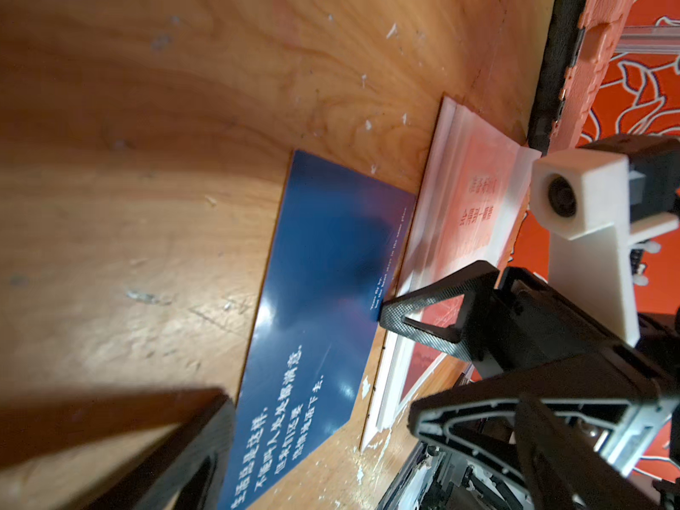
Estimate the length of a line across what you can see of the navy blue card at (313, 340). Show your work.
Physical span ≈ 14.0 cm
Edge pixels: (278, 480), (356, 172)
Apparent span = √((356 − 278)² + (480 − 172)²) = 318 px
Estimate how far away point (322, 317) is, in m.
0.124
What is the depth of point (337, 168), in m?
0.102
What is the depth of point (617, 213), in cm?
13.5
